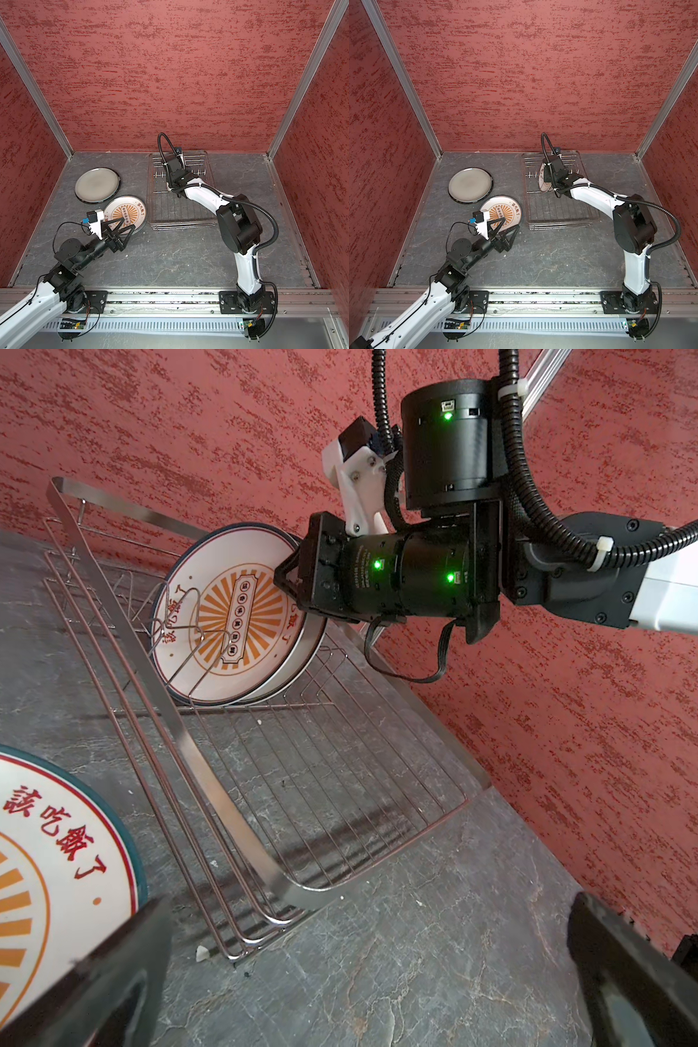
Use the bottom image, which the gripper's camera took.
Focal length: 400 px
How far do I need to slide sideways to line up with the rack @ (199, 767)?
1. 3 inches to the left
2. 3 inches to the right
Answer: 1. 3 inches to the left
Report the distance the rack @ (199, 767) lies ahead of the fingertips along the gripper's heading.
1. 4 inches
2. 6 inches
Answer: 1. 4 inches
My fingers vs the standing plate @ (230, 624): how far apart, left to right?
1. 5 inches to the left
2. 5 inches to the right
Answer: 1. 5 inches to the left
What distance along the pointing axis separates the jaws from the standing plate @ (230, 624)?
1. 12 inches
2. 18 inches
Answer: 1. 12 inches
